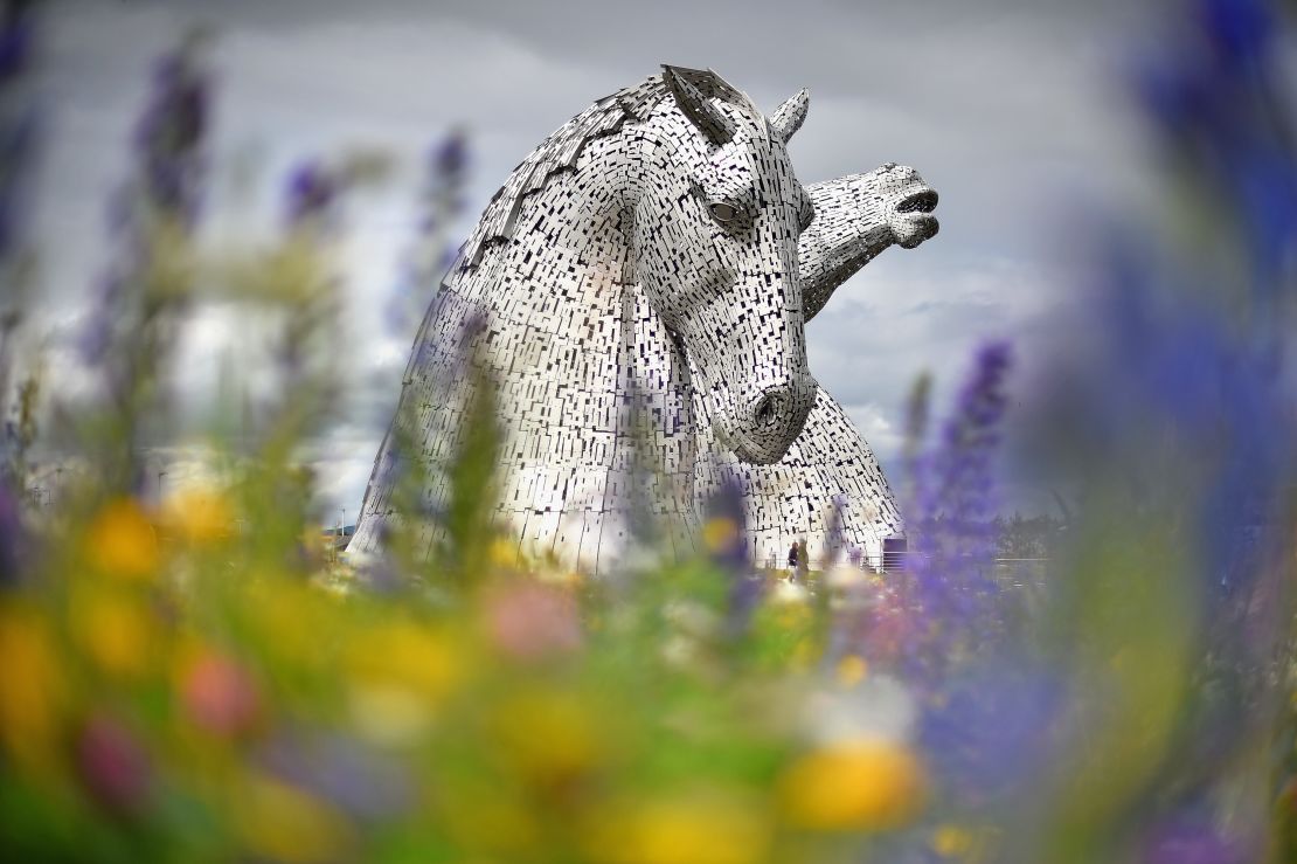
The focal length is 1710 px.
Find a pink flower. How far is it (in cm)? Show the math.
Pixel: (113, 766)
Opposite edges: (91, 718), (133, 813)
Size in pixels = √((133 - 91)² + (813 - 718)²) = 104 px
Physical size ≈ 3.2 cm
Distance from the camera = focal length × physical size / size in pixels = 1710 × 3.2 / 104 = 52.6 cm
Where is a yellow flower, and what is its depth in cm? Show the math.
Pixel: (853, 788)
Opposite edges: (779, 794), (924, 780)
Size in pixels = √((924 - 779)² + (794 - 780)²) = 146 px
Physical size ≈ 4.5 cm
Distance from the camera = focal length × physical size / size in pixels = 1710 × 4.5 / 146 = 52.7 cm
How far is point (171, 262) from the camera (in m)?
0.612
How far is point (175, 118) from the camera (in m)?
0.615
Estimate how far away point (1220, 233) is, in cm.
64.4
